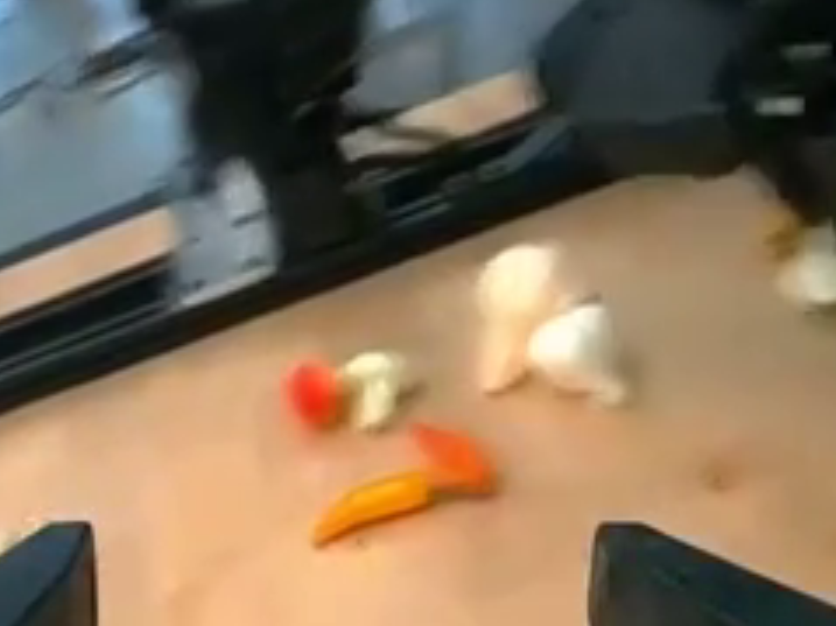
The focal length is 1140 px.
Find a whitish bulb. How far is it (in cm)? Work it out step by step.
Pixel: (575, 351)
Edge pixels: (534, 365), (620, 350)
Apparent size = sqrt((620 - 534)^2 + (365 - 350)^2) = 87 px
Actual size: about 3.3 cm
Depth = focal length * actual size / apparent size = 1140 * 3.3 / 87 = 43.2 cm
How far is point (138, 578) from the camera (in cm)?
46.3
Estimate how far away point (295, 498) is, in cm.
46.5
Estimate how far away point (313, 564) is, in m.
0.431
